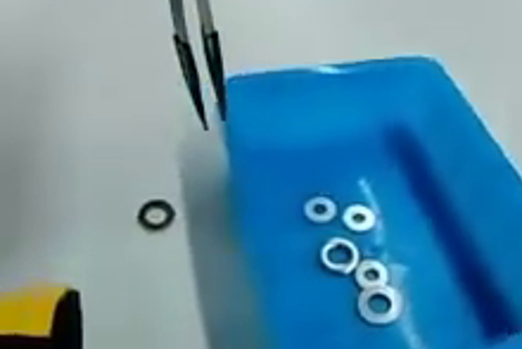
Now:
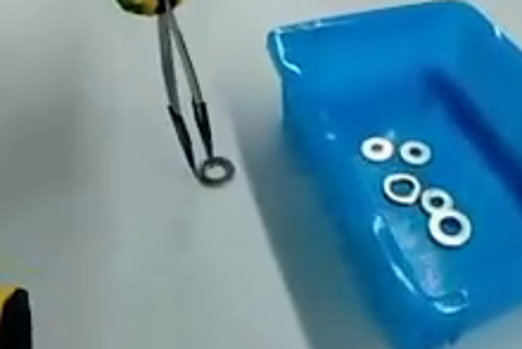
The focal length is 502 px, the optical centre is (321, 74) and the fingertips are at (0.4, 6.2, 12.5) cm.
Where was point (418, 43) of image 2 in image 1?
[382, 99]
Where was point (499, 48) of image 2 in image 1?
[461, 115]
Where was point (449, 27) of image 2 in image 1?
[416, 84]
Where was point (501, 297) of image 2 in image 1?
out of view
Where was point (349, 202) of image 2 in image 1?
[282, 267]
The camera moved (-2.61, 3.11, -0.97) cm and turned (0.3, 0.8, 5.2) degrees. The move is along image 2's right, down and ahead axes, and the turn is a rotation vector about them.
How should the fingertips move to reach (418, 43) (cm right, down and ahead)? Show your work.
Same point in image 1: (382, 99)
Lens distortion: small
Corrected for the turn = (382, 99) rotated by (-0.3, -0.8, -5.2) degrees = (377, 96)
Parallax in y = 96 - 43 = 53 px
Pixels from centre = 96 - 74 = 22 px
Depth = (focal length * move down - pixels from centre * move ahead) / parallax = (502 * 3.11 - 22 * (-0.97)) / 53 = (1561.22 - (-21.34)) / 53 = 1582.56 / 53 = 29.9 cm
Right of the camera = (x - centre x) * depth / focal length = (418 - 321) * 29.9 / 502 = 5.8 cm
Down from the camera = (y - centre y) * depth / focal length = (43 - 74) * 29.9 / 502 = -1.8 cm
Offset = (right, down, depth) - fingertips = (5.8, -1.8, 29.9) - (0.4, 6.2, 12.5) = (5.4, -8.0, 17.4) cm
Between the fingers? no
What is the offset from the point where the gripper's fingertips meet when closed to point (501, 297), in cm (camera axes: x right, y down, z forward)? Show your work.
Same point in image 1: out of view, so can't triangulate
Estimated depth ≈ 14.0 cm
Right of the camera ≈ 5.7 cm
Down from the camera ≈ 7.1 cm
Offset = (right, down, depth) - fingertips = (5.7, 7.1, 14.0) - (0.4, 6.2, 12.5) = (5.3, 0.9, 1.5) cm
Between the fingers? no
